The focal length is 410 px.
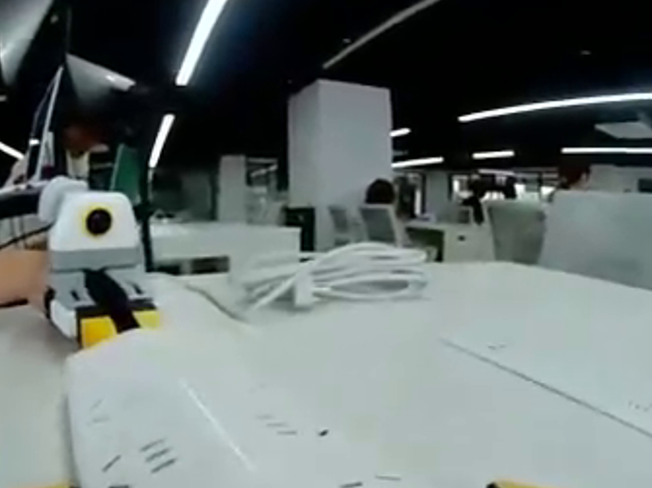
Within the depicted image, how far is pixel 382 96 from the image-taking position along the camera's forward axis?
515.9 centimetres

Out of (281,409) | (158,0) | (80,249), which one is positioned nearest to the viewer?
(281,409)

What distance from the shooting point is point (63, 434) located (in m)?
0.15

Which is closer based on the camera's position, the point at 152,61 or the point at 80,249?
the point at 80,249

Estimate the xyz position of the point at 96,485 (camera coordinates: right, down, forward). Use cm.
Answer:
(-6.7, 6.8, 9.1)

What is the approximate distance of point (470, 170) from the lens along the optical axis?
5.62 m

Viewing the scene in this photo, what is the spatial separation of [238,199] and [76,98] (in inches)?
169.84

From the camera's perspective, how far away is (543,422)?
177 mm

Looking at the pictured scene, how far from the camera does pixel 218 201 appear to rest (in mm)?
5598

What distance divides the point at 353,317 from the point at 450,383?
167mm

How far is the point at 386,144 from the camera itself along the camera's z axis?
516.9cm

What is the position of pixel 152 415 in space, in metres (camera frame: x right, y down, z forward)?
(-0.062, 0.060, 0.129)

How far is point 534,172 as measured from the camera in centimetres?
518.1

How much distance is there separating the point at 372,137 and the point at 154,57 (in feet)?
9.09

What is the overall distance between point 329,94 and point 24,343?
4982mm

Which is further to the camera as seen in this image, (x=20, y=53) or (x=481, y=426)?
(x=20, y=53)

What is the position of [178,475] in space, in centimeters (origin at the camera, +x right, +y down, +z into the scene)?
(-4.0, 6.2, 9.4)

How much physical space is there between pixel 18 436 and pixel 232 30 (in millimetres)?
4449

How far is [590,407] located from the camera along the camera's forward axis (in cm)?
18.8

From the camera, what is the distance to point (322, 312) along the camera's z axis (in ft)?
1.37

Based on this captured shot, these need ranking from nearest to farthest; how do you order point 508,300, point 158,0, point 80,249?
point 80,249 < point 508,300 < point 158,0

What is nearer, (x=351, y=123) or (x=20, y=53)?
(x=20, y=53)

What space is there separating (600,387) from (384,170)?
508.6 cm
